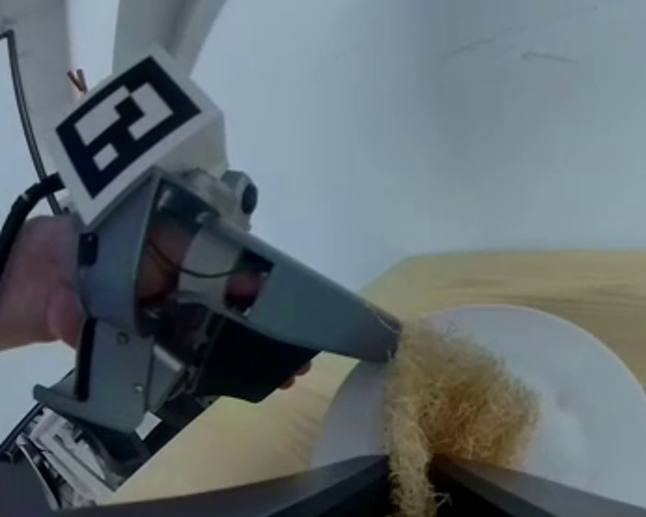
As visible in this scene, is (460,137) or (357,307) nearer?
(357,307)

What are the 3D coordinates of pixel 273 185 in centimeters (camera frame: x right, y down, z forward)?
(-11.2, -16.2, 66.3)

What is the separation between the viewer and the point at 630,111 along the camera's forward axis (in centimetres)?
14.5

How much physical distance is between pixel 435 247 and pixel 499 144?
0.171 m

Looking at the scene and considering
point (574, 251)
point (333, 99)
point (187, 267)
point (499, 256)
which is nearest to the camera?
point (187, 267)

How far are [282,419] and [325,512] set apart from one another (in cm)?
18.1

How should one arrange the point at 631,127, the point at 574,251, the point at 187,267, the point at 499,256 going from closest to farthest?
the point at 187,267
the point at 631,127
the point at 574,251
the point at 499,256

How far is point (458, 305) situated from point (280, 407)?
0.189 metres

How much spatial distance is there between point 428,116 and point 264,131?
0.374 metres

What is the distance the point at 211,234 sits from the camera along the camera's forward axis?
0.117 m

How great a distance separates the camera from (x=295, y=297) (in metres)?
0.117

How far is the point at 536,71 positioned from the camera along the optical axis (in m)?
0.203

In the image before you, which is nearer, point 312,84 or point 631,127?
point 631,127

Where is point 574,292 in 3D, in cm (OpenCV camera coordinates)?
(20.0, 1.9, 16.9)

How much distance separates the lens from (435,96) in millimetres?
299

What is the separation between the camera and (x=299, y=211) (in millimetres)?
630

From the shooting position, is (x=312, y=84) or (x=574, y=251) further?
(x=312, y=84)

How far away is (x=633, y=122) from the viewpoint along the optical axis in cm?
14.5

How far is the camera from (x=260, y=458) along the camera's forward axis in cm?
18.8

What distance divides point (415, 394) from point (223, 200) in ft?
0.377

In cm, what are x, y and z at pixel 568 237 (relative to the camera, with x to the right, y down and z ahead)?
(25.3, -3.5, 22.8)

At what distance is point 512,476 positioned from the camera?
0.057 meters

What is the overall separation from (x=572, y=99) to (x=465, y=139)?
0.122 meters
